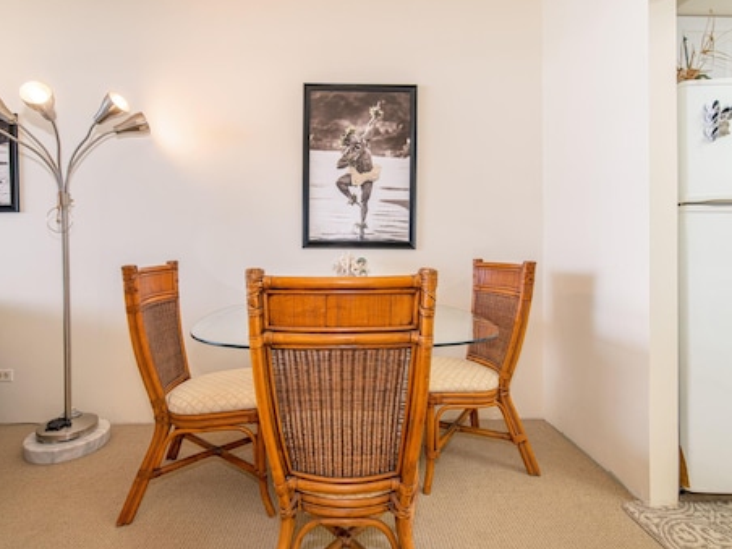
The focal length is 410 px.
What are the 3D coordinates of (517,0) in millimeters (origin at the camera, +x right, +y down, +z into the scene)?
(958, -1742, 2583)

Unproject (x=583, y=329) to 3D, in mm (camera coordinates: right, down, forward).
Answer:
(1167, 291, 2261)

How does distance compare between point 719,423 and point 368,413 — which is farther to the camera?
point 719,423

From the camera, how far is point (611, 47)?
1957 millimetres

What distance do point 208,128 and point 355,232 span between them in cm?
113

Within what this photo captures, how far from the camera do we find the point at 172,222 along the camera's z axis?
2.56 meters

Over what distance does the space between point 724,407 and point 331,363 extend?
178 centimetres

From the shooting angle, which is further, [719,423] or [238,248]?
[238,248]

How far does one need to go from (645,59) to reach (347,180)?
1571 mm

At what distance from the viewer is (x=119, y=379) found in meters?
2.58

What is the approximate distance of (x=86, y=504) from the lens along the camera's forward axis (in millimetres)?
1785

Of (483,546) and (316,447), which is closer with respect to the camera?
(316,447)

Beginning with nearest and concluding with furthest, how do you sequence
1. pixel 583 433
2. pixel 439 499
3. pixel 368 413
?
pixel 368 413
pixel 439 499
pixel 583 433

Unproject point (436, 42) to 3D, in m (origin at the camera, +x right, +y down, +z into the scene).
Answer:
(0.45, -1.48, 2.59)

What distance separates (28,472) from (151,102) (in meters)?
2.13

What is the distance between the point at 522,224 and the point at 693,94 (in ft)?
3.56

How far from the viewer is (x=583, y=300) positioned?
2257mm

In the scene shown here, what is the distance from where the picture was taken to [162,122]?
252 centimetres

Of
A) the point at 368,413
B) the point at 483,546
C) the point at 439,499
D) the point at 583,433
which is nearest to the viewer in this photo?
the point at 368,413

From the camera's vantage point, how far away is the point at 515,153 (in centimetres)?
265

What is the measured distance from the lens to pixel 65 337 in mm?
2267

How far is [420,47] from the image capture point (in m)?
2.59

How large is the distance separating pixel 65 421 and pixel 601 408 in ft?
9.36
